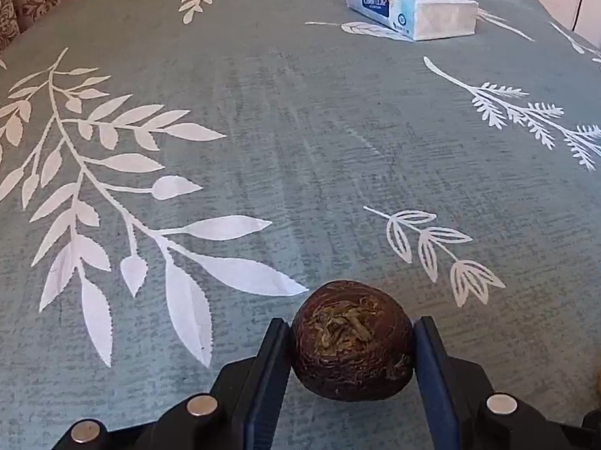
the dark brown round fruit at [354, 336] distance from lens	4.2 inches.
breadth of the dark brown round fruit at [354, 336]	1.3 inches.
